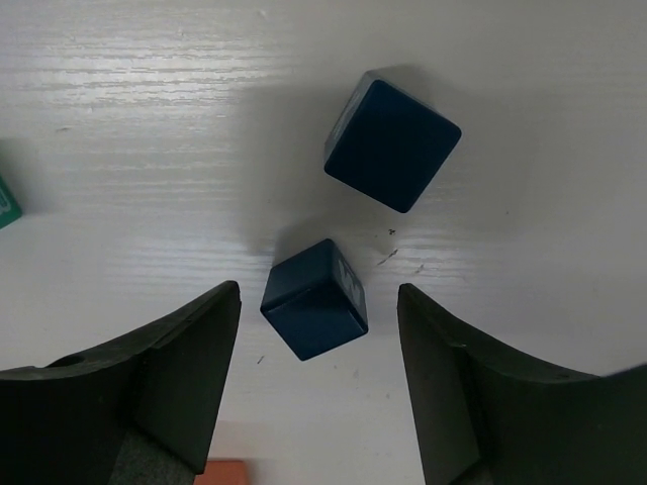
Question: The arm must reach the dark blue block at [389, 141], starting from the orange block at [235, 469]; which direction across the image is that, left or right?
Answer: right

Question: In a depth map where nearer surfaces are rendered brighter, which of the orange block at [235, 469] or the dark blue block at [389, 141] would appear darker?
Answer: the orange block

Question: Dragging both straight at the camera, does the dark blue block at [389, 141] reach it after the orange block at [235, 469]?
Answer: no

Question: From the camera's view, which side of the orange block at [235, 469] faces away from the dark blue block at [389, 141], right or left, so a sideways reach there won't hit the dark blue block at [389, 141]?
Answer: left

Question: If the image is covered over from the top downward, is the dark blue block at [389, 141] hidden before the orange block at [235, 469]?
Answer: yes

